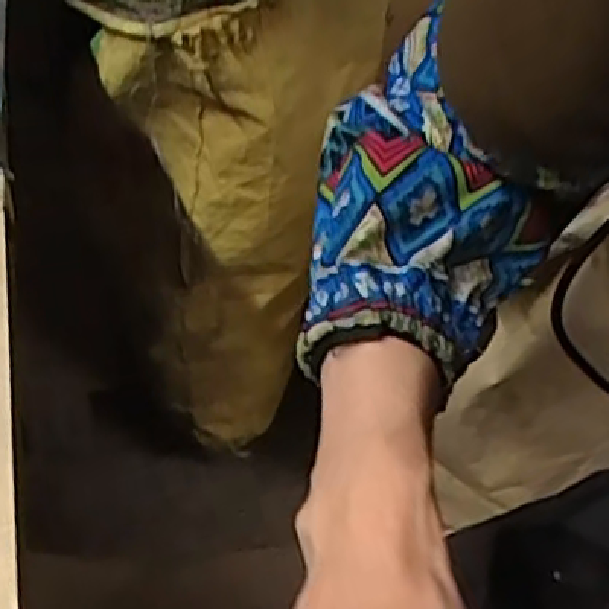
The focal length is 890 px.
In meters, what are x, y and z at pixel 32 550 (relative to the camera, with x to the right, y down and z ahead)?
(-0.314, 0.283, 1.026)

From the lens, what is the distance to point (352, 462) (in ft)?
1.054

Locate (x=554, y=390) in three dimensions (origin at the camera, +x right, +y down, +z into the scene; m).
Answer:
(0.262, 0.089, 0.967)

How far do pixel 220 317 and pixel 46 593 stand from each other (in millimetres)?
369

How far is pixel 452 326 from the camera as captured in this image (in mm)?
365

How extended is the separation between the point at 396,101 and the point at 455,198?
5.5 cm

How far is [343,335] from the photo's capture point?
0.352 metres

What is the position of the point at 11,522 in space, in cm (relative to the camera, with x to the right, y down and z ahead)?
(-10.8, 8.1, 32.8)

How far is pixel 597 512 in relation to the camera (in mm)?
403

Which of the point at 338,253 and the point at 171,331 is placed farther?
the point at 171,331

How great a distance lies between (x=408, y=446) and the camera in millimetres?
318

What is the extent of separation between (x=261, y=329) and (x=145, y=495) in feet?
0.882

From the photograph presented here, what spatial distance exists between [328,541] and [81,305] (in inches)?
35.13

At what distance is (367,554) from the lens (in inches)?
11.49

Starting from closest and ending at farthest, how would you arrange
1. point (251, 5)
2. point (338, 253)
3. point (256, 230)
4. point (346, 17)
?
1. point (338, 253)
2. point (251, 5)
3. point (346, 17)
4. point (256, 230)

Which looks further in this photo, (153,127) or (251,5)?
(153,127)

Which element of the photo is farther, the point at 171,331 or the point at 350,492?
the point at 171,331

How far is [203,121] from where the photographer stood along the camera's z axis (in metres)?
0.836

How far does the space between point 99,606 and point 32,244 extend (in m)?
0.427

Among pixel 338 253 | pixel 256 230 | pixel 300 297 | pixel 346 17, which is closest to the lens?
pixel 338 253

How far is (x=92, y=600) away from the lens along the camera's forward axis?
1033mm

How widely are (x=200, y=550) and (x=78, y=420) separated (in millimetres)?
279

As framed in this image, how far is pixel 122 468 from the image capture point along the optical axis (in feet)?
3.867
